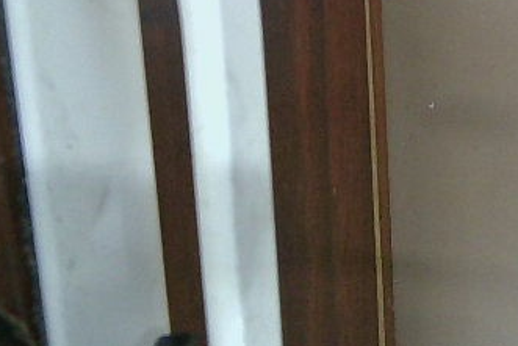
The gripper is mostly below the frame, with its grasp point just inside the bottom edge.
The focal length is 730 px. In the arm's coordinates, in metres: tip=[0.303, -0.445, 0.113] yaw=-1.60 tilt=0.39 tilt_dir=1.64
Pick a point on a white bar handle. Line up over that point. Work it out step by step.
White bar handle: pixel (219, 176)
Going straight down, the gripper lands at: (516, 195)
Offset right in the picture ≈ -0.013 m
Offset up in the picture ≈ 0.051 m
Picture right, in the arm's axes = (cos(yaw), sin(yaw)) = (cos(-1.60), sin(-1.60)) = (-0.029, -1.000)
Picture up, in the arm's axes = (-sin(yaw), cos(yaw)) = (1.000, -0.029)
Move = offset right × picture right + offset up × picture up = -0.013 × (-0.029, -1.000) + 0.051 × (1.000, -0.029) = (0.051, 0.012) m
New position = tip + move = (0.303, -0.445) + (0.051, 0.012) = (0.354, -0.433) m
Distance to move = √(0.051² + 0.012²) = 0.052 m
Already lined up (within 0.02 m)? 0.052 ≥ 0.02, so no
